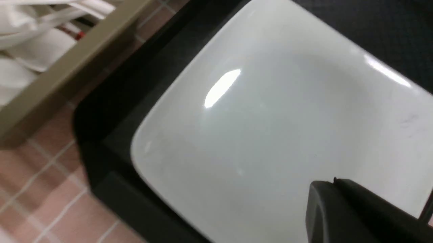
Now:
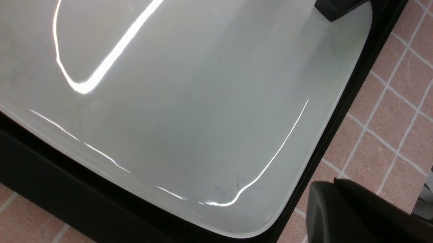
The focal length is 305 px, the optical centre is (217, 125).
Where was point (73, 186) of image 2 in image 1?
out of view
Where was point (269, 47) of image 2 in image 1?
[356, 149]
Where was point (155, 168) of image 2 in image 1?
out of view
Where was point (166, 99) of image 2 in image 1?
[269, 188]
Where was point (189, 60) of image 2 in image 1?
[289, 156]
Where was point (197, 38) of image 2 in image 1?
[295, 139]
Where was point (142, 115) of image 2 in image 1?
[250, 201]
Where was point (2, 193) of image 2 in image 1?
out of view
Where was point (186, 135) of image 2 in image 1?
[285, 220]
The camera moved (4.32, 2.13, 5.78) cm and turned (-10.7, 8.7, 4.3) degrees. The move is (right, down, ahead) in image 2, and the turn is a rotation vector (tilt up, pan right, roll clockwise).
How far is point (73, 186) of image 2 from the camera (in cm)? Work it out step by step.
Same point in image 1: out of view, so can't triangulate
Estimated depth ≈ 19.1 cm
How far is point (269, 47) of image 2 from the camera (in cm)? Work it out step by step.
Same point in image 1: (356, 149)
Lens distortion: small
Corrected for the turn = (356, 149) rotated by (10.7, -8.7, -4.3) degrees = (303, 84)
Disparity in y = 84 − 47 = 37 px
Pixels from centre = 84 − 125 = -41 px
Depth = (focal length × move down − pixels from centre × move ahead) / disparity = (305 × 2.13 − (-41) × 5.78) / 37 = (649.65 − (-236.98)) / 37 = 886.63 / 37 = 24.0 cm
